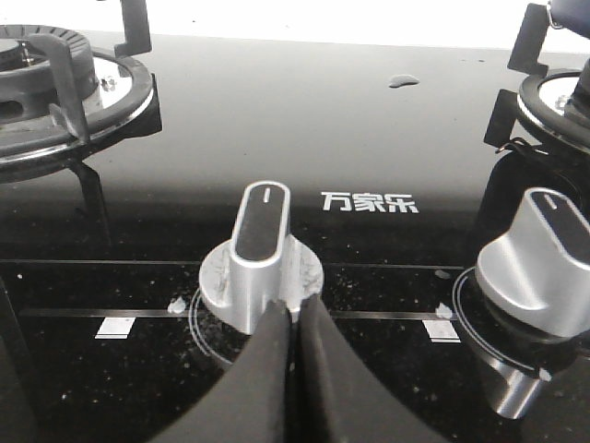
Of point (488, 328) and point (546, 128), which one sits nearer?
point (488, 328)

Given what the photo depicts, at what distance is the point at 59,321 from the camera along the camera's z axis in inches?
6.26

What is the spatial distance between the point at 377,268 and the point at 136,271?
9.7 centimetres

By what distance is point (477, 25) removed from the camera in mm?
543

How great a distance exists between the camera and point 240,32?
0.512 meters

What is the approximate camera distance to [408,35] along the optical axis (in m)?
0.511

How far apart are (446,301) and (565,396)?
4.7cm

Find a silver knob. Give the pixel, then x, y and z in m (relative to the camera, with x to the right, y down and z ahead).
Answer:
[260, 250], at (-0.010, 0.014, 0.133)

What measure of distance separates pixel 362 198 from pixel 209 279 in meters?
0.103

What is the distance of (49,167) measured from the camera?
0.241 meters

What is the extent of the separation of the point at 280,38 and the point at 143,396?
1.363 ft

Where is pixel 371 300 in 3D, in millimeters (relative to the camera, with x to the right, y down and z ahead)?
(29, 37, 172)

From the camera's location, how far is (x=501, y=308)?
0.541 ft

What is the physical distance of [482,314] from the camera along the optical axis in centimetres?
16.9

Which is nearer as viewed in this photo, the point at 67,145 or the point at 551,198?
the point at 551,198

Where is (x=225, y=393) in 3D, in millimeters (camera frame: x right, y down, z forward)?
(-11, 30, 72)

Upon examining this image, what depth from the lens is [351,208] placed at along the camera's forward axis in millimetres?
224

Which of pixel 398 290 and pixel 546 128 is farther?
pixel 546 128
